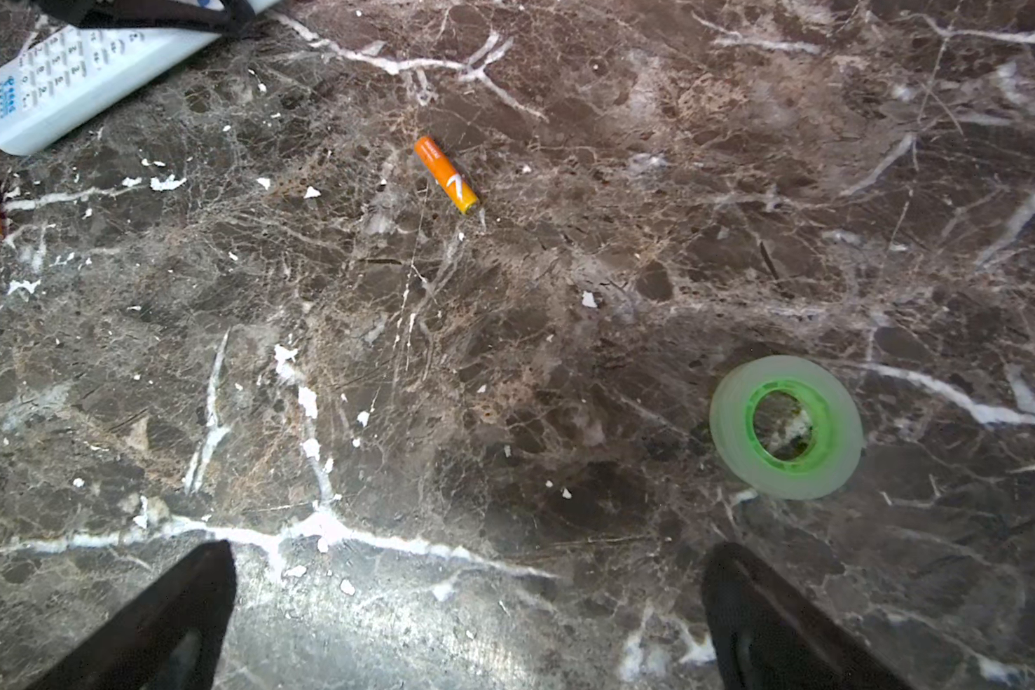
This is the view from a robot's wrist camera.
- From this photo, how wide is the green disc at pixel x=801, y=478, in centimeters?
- 5.3 centimeters
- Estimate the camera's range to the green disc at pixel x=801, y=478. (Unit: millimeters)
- 181 millimeters
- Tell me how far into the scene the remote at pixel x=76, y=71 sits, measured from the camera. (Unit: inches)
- 10.0 inches
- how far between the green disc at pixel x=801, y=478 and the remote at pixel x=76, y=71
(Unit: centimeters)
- 39.1 centimeters
